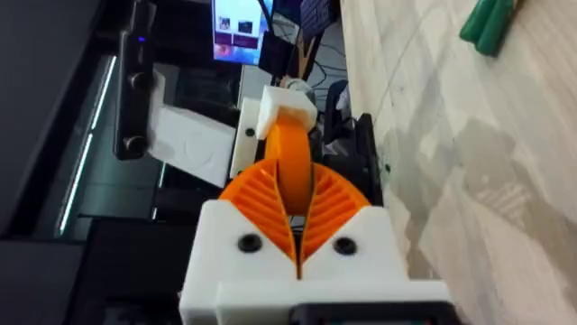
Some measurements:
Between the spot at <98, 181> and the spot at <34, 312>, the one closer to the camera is the spot at <34, 312>.
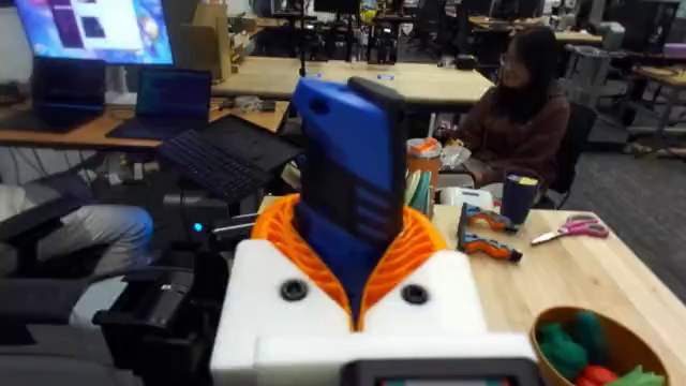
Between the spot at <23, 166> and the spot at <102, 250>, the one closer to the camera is the spot at <102, 250>.
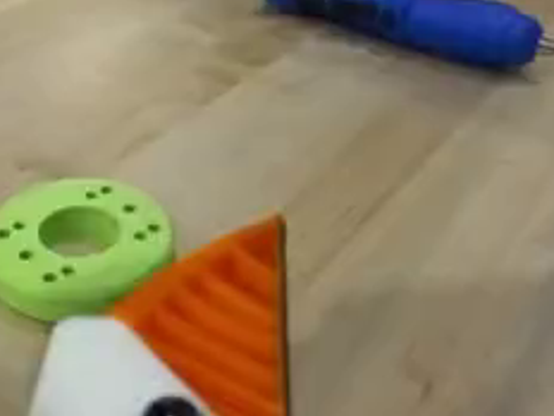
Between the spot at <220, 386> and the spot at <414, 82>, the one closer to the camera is the spot at <220, 386>.
